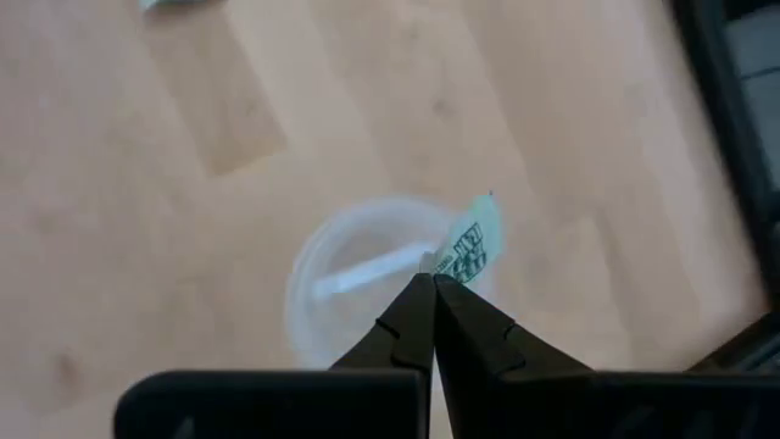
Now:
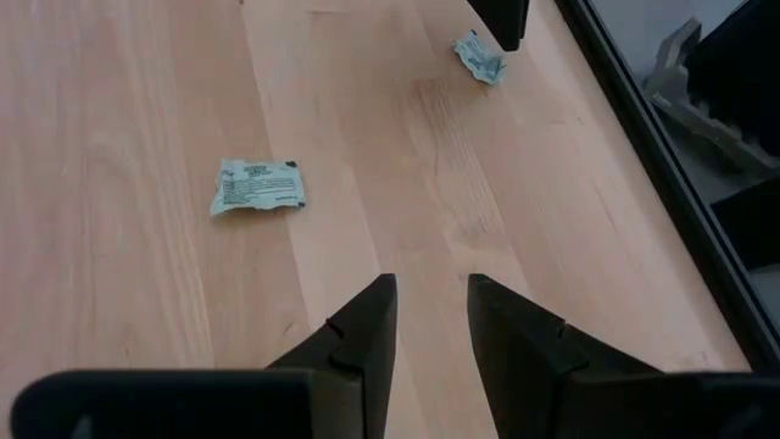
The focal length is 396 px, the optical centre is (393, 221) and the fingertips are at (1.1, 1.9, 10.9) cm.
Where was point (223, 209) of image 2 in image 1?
[153, 1]
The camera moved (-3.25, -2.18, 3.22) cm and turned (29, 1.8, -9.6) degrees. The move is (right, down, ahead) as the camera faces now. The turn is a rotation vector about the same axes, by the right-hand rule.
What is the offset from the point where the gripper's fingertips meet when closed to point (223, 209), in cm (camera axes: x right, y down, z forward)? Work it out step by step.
Match in image 1: (153, 1)
Lens distortion: small
With the camera's turn undone = (153, 1) rotated by (-29, -1.8, 9.6) degrees = (192, 187)
Disparity in x = 192 - 223 = -31 px
Pixels from centre = 192 - 393 = -201 px
Depth = (focal length × move right - pixels from centre × move ahead) / disparity = (396 × (-3.25) - (-201) × 3.22) / (-31) = (-1287 - (-647.22)) / (-31) = -639.78 / (-31) = 20.6 cm
Right of the camera = (x - centre x) × depth / focal length = (223 - 393) × 20.6 / 396 = -8.8 cm
Down from the camera = (y - centre y) × depth / focal length = (209 - 221) × 20.6 / 396 = -0.6 cm
Offset = (right, down, depth) - fingertips = (-8.8, -0.6, 20.6) - (1.1, 1.9, 10.9) = (-9.9, -2.5, 9.7) cm
Between the fingers? no
